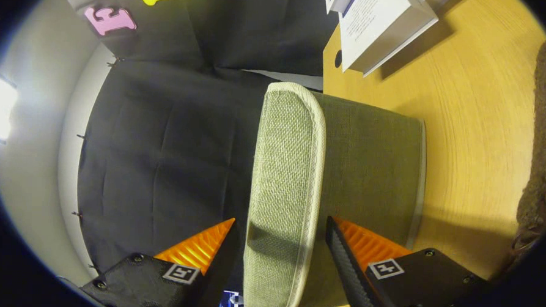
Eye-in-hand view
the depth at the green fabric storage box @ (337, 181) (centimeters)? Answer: Approx. 15.0cm
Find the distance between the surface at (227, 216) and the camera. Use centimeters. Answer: Approx. 89.6cm
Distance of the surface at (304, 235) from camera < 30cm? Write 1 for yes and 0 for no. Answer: 1
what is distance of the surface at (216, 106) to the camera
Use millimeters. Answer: Approx. 948mm
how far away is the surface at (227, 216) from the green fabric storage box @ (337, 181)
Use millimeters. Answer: Approx. 853mm
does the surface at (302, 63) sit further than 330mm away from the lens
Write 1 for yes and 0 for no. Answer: 1
